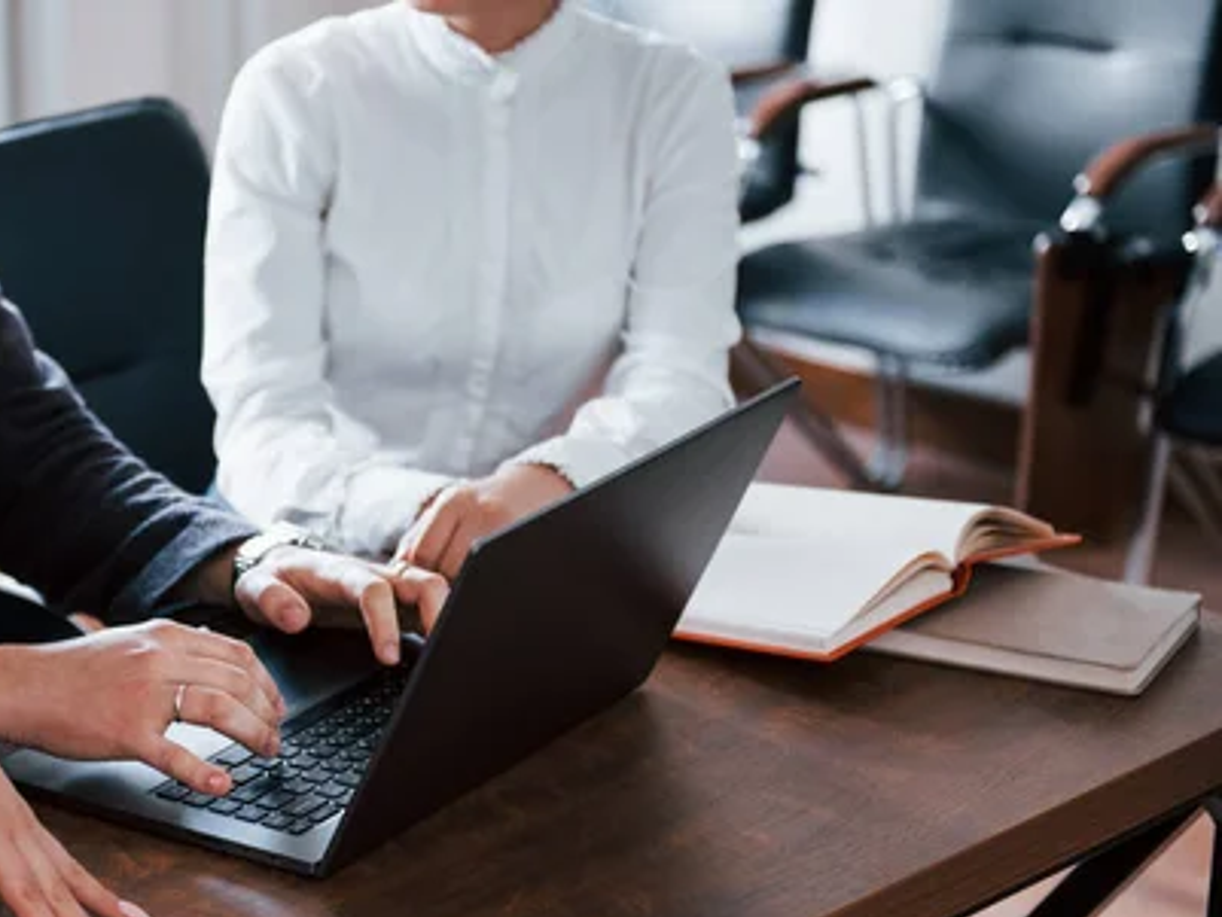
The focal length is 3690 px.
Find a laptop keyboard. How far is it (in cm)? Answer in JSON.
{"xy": [303, 763], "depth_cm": 199.5}
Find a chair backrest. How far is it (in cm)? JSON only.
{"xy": [108, 263], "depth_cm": 287.1}
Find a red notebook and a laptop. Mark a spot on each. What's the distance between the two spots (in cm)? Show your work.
Red notebook: at (845, 568), depth ≈ 219.5 cm
Laptop: at (461, 677), depth ≈ 184.6 cm
Difference in the image plane ≈ 25.0 cm
Depth difference = 219.5 − 184.6 = 34.9 cm
Total distance = √(difference in the image plane² + depth difference²) = √(25.0² + 34.9²) = 42.9 cm
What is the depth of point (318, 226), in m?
2.704
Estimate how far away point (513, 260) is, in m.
2.746
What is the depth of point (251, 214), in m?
2.671
